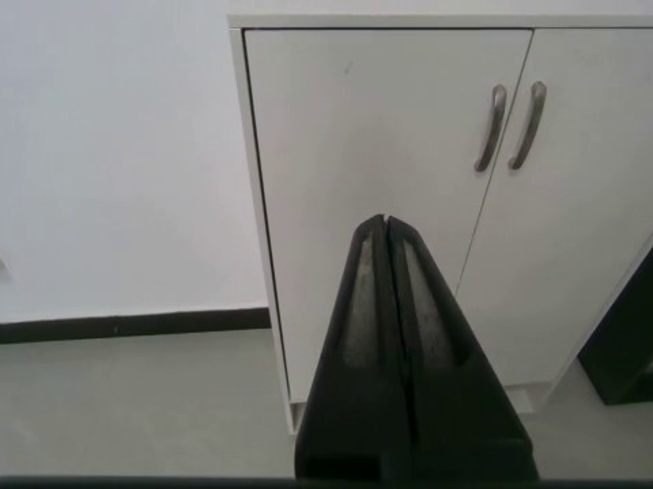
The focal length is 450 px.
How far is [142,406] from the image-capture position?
3.412ft

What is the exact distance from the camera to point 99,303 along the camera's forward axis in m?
1.086

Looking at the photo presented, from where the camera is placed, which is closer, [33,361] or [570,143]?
[570,143]

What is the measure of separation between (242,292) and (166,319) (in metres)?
0.208

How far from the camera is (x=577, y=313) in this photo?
754 millimetres

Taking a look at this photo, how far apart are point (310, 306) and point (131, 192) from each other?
1.513ft

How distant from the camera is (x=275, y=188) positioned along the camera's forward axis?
50.7 cm

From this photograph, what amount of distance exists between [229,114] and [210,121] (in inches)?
1.53

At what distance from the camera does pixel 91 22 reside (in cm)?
68.8

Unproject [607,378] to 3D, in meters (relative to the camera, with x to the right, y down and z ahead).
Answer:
(0.664, 0.318, 1.012)

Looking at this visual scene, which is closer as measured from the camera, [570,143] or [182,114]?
[570,143]

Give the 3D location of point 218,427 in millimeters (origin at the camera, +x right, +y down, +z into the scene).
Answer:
(-246, 414, 1010)

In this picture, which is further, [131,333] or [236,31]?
[131,333]

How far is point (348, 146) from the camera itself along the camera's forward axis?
0.481m

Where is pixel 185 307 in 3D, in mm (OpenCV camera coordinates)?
(-350, 156, 1116)

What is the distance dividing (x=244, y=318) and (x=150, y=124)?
542 mm

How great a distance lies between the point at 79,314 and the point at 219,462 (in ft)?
1.639

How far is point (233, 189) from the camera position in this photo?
2.923 ft

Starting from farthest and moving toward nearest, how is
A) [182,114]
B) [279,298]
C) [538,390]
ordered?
[538,390]
[182,114]
[279,298]

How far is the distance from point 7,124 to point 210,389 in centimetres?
67.6

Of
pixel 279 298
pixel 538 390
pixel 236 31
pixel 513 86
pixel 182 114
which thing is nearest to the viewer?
pixel 236 31

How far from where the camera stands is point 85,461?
0.964 m

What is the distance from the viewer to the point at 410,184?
0.527 m
